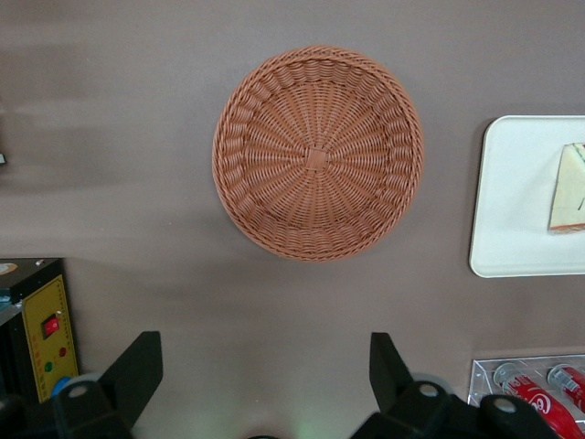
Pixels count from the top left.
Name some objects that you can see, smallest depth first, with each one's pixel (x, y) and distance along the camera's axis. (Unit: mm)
- black and yellow machine: [37, 355]; 485 mm
- round wicker basket: [318, 151]; 531 mm
- white rectangular tray: [521, 158]; 564 mm
- red soda can: [514, 382]; 622 mm

